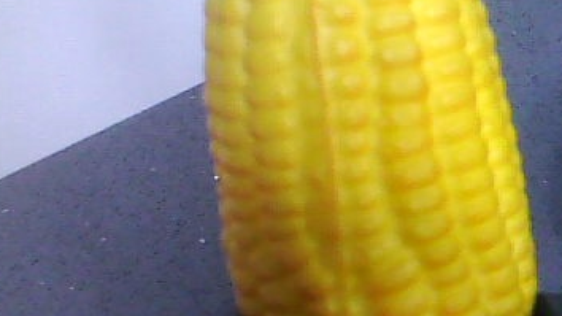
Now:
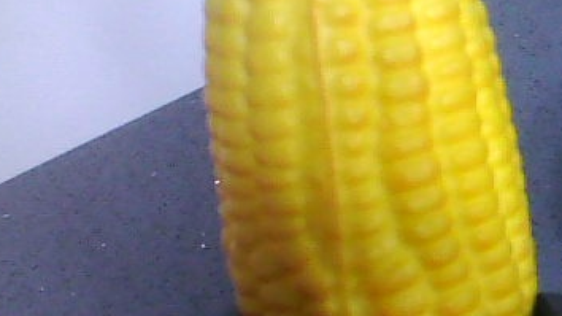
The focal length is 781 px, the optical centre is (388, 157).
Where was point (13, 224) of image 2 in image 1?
[13, 219]
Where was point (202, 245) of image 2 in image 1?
[201, 240]
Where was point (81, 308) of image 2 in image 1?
[81, 303]
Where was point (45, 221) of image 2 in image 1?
[44, 216]
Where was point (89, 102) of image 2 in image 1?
[89, 98]
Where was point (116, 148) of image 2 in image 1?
[116, 144]
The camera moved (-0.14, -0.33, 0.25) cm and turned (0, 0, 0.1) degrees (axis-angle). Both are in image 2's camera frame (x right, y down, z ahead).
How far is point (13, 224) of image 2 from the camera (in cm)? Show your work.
Same point in image 1: (13, 219)
Lens distortion: small
Corrected for the turn = (13, 219) rotated by (0, 0, -0.1) degrees = (13, 220)
Shift in y = 220 - 224 = -4 px, too small to triangulate
Estimated depth ≈ 60.5 cm
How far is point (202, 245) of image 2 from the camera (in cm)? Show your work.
Same point in image 1: (201, 240)
Lens distortion: small
Corrected for the turn = (201, 240) rotated by (0, 0, -0.1) degrees = (201, 240)
Shift in y = 240 - 245 = -5 px, too small to triangulate
Estimated depth ≈ 56.6 cm
